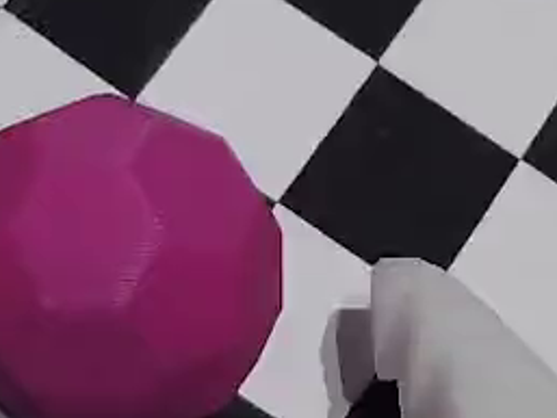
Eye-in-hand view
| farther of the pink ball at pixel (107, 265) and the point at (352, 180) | The point at (352, 180). |
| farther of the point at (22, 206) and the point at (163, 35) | The point at (163, 35). |
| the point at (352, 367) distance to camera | 13cm. |
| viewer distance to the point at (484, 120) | 14cm. |
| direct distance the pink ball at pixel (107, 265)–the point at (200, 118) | 4cm. |
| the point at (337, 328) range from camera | 13cm. |
